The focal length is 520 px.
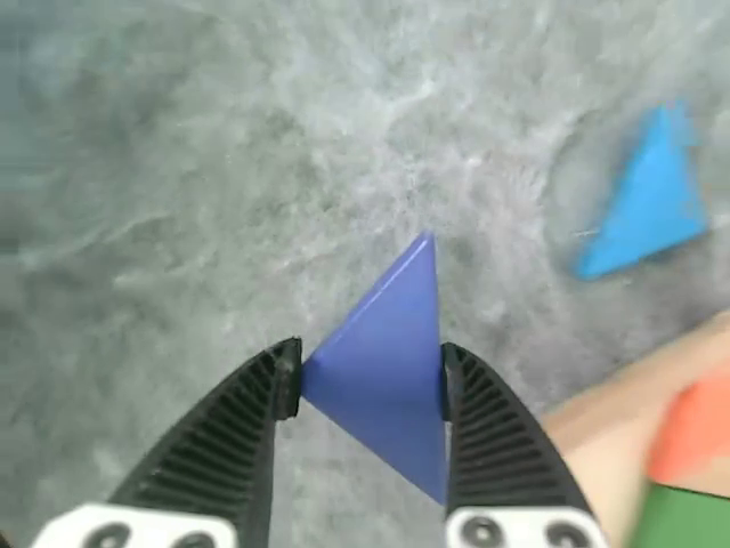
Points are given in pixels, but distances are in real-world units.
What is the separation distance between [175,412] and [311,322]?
0.163 feet

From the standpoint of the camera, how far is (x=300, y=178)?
0.140 meters

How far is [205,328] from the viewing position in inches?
5.88

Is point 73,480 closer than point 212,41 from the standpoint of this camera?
No

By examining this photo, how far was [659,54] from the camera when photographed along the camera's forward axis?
0.136 m

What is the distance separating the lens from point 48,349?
0.488 feet

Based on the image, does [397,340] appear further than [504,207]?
No

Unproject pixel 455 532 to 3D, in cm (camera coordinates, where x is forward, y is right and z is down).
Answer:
(7.4, 1.4, 3.8)

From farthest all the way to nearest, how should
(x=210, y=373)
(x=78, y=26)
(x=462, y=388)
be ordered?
(x=210, y=373), (x=78, y=26), (x=462, y=388)

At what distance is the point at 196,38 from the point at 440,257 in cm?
8.6

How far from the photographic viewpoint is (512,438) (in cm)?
9.3

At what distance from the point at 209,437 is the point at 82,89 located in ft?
0.321

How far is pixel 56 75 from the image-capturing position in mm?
133

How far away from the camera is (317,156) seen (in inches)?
5.48

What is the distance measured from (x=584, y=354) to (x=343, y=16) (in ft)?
0.382

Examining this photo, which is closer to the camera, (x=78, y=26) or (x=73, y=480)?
(x=78, y=26)

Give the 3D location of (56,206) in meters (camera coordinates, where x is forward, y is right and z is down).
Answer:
(0.140, -0.081, -0.017)

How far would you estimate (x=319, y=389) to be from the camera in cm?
12.0

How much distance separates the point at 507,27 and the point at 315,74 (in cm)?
5.1

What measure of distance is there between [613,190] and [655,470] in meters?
0.088

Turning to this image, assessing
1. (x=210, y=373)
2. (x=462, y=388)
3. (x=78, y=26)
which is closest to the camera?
(x=462, y=388)

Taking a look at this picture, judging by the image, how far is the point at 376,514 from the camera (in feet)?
0.544

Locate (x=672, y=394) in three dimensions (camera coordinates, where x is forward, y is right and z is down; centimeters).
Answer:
(15.1, 9.1, 3.7)
